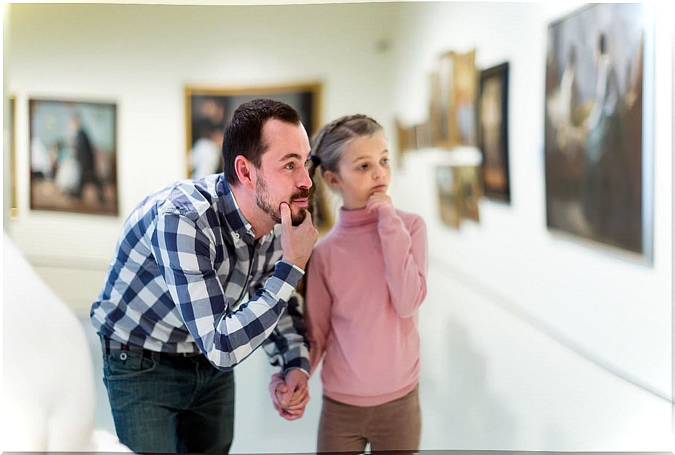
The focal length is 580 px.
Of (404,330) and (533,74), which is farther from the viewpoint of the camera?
(533,74)

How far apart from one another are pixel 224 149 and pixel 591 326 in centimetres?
99

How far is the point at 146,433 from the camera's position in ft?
3.84

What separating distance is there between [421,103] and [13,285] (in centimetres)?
118

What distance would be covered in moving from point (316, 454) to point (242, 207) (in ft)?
1.86

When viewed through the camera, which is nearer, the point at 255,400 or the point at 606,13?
the point at 606,13

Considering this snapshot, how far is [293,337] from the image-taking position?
3.90 ft

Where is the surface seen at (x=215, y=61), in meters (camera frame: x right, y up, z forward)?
(-0.34, 0.47, 1.63)

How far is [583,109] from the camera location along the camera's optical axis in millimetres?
1400

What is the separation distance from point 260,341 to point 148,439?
0.38 m

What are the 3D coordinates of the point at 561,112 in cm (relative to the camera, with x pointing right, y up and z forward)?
(56, 29, 145)

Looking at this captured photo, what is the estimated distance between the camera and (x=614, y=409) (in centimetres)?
136

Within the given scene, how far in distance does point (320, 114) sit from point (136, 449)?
40.0 inches

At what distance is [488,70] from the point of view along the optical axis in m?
1.63

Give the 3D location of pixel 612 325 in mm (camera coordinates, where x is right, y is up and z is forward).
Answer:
(660, -236, 1380)

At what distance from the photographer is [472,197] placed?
169 cm

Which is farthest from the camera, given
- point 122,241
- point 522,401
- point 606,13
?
point 522,401

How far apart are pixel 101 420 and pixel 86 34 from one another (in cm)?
96

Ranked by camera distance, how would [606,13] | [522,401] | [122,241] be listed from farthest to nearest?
[522,401]
[606,13]
[122,241]

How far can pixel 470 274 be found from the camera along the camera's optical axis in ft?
5.55

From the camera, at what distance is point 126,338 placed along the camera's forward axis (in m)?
1.16

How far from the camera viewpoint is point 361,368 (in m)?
1.17

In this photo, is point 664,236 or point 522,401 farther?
point 522,401
